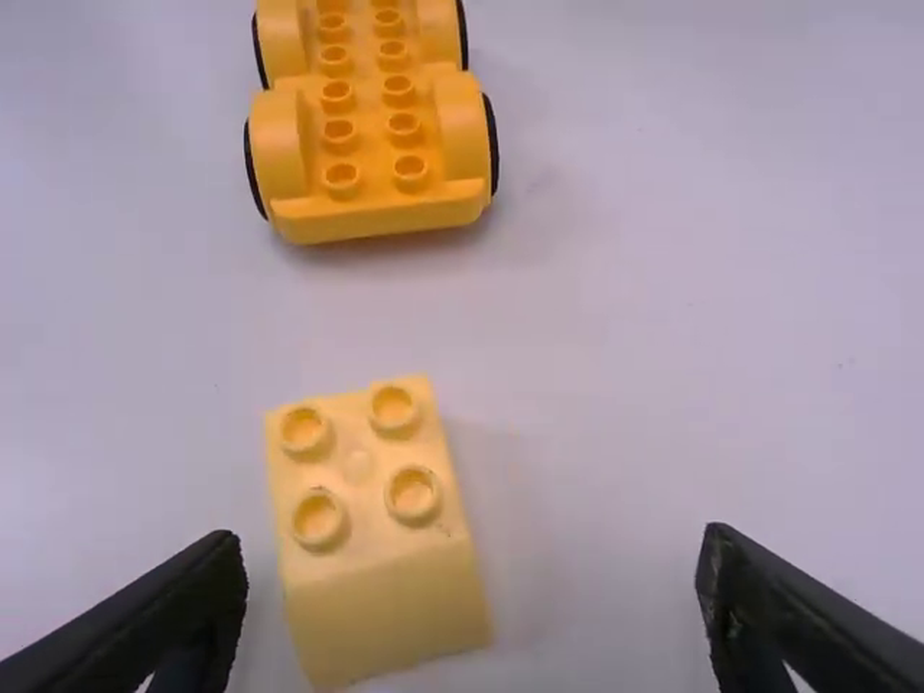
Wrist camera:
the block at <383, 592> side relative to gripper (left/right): left
